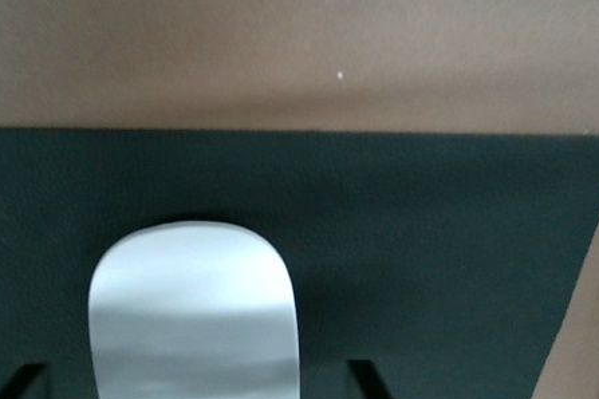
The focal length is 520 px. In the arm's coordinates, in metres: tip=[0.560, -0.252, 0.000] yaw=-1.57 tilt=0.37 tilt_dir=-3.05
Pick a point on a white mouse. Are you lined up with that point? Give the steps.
White mouse: pixel (193, 354)
Spot straight below the gripper: (200, 373)
Offset right in the image ≈ -0.001 m
Offset up in the image ≈ 0.018 m
Image right, in the arm's axes = (cos(yaw), sin(yaw)) = (cos(-1.57), sin(-1.57)) = (0.001, -1.000)
Image up, in the arm's axes = (-sin(yaw), cos(yaw)) = (1.000, 0.001)
Move = offset right * image right + offset up * image up = -0.001 * (0.001, -1.000) + 0.018 * (1.000, 0.001) = (0.018, 0.001) m
New position = tip + move = (0.560, -0.252) + (0.018, 0.001) = (0.578, -0.251) m
Length of the move = sqrt(0.018^2 + 0.001^2) = 0.018 m
Lined up (within 0.02 m)? 0.018 < 0.02, so yes
